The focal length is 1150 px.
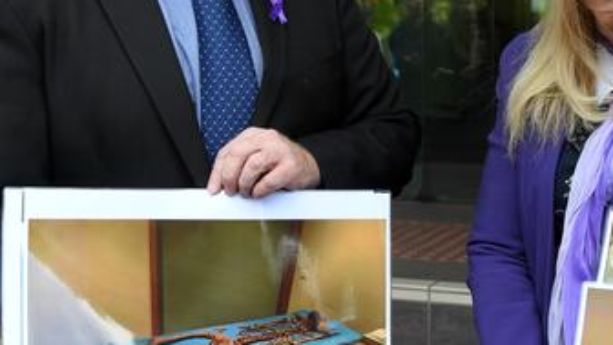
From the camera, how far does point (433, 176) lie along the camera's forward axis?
641 cm

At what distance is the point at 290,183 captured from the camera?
5.09ft

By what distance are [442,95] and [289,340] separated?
16.7 feet

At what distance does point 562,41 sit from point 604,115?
12cm

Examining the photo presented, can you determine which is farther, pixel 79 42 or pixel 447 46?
pixel 447 46

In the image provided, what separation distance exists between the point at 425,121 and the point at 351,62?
15.2 feet

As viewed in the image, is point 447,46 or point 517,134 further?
point 447,46

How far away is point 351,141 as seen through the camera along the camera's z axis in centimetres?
178

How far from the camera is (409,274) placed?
4198mm

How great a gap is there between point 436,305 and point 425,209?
2.10m

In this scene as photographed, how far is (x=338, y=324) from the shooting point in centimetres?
156

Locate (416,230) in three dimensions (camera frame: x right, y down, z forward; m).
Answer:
(0.51, 0.27, 5.28)

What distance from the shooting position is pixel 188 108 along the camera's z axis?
1670mm

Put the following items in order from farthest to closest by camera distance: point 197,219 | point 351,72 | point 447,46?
point 447,46 → point 351,72 → point 197,219

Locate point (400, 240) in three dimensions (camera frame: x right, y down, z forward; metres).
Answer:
(0.41, 0.30, 5.04)

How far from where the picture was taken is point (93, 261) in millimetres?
1463

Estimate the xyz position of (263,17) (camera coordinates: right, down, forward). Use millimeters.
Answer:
(-65, -238, 1772)

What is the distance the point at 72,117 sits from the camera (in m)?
1.67

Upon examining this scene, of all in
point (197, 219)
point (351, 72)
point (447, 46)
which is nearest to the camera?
point (197, 219)

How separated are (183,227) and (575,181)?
0.52m

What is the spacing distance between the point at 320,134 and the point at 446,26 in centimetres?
490

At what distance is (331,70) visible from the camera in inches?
72.2

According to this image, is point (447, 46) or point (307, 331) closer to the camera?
point (307, 331)
